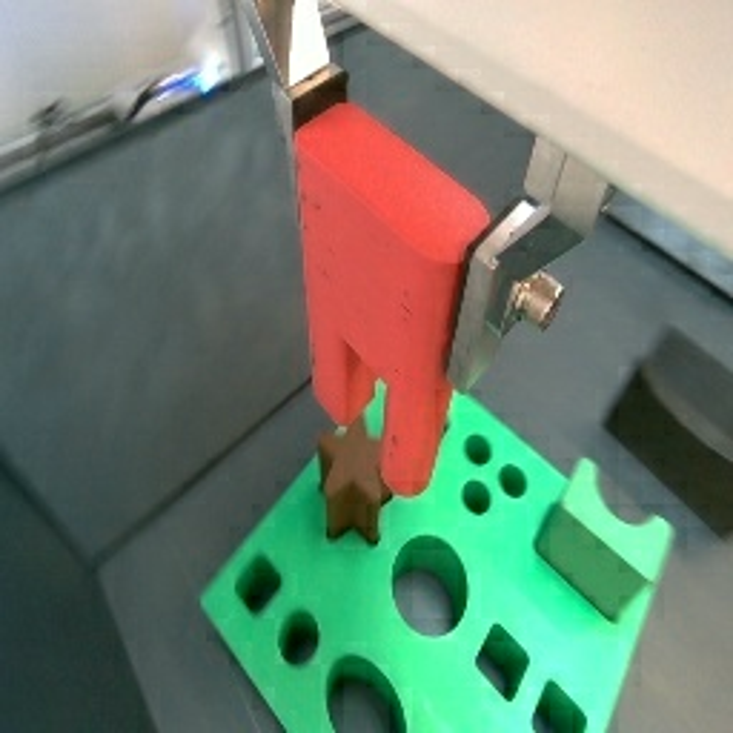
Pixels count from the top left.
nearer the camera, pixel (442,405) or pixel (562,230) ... pixel (562,230)
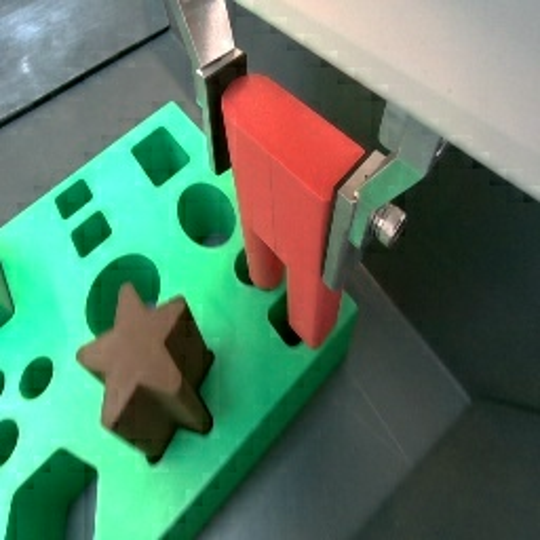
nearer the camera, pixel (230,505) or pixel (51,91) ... pixel (230,505)
